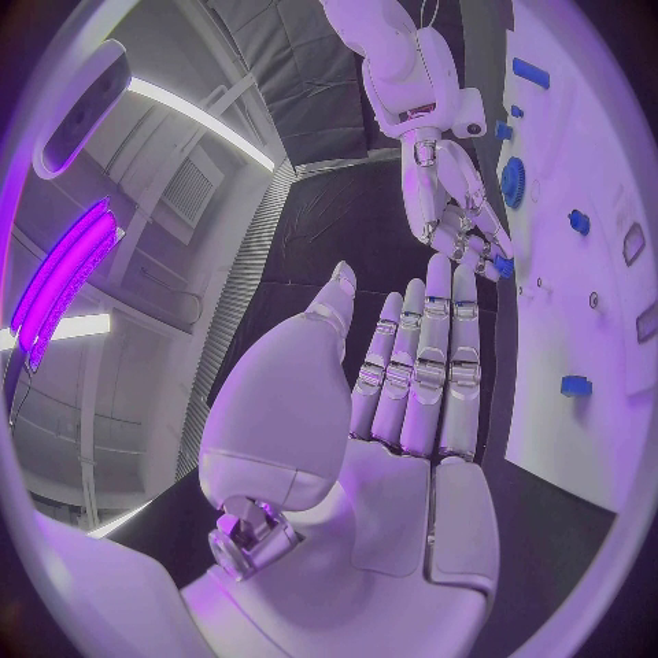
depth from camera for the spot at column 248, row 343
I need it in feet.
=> 3.5
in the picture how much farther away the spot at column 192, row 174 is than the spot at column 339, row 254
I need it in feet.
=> 1.4
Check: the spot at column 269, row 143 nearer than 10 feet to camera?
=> Yes
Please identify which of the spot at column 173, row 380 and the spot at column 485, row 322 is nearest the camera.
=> spot at column 485, row 322
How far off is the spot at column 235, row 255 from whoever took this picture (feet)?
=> 4.9
